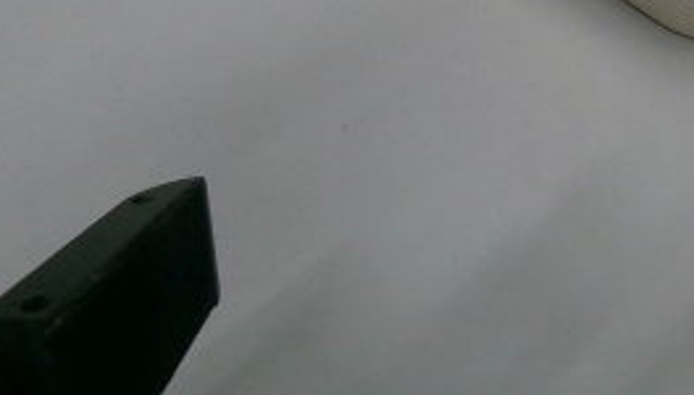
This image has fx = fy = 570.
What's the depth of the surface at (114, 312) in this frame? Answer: 0.071 metres
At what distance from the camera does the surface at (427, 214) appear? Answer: 0.132 metres
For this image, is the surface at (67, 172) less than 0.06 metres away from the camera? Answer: No
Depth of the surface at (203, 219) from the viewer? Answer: 0.093 metres
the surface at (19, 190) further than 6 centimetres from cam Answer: Yes
